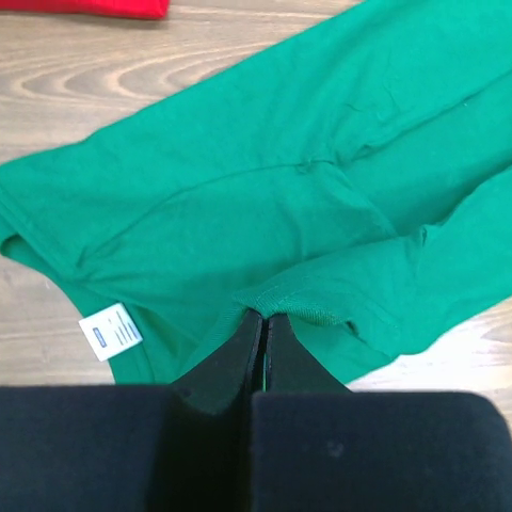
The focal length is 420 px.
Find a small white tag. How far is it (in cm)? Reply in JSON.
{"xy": [110, 331], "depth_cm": 28.4}
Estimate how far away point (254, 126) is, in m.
0.297
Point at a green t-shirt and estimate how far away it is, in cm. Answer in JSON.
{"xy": [414, 159], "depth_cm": 31.7}
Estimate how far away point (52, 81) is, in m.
0.284
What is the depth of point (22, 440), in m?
0.031
